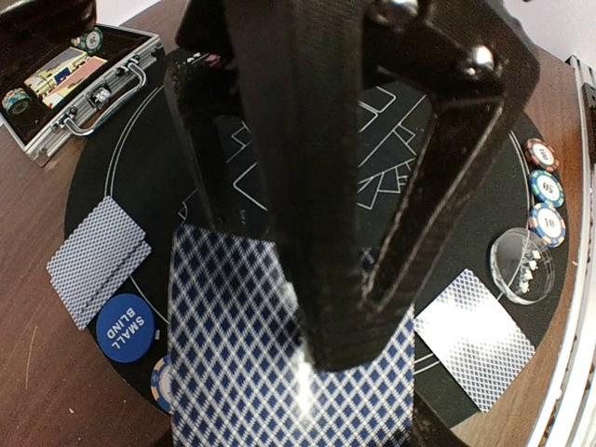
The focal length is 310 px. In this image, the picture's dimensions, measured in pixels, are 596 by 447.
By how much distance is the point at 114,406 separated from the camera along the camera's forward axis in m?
0.164

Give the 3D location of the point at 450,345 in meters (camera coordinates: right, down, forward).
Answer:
(0.094, 0.074, 0.180)

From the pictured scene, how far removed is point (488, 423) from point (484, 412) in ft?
0.038

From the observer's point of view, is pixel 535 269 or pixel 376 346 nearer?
pixel 376 346

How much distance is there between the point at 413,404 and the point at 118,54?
40.2cm

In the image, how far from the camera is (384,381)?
0.068 metres

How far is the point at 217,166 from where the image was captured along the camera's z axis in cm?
9.3

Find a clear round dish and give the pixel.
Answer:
(521,265)

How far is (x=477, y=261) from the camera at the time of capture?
0.677ft

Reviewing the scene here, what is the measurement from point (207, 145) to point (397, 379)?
3.34 inches

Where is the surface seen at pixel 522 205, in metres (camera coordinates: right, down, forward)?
(0.188, -0.024, 0.227)

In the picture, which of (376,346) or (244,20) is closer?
(244,20)

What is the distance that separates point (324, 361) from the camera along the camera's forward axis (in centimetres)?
5.7

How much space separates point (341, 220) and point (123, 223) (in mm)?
232

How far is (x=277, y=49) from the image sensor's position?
3.1 cm

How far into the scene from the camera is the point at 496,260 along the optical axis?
7.95 inches

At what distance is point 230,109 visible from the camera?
0.094m

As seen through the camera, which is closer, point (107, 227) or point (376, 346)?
point (376, 346)
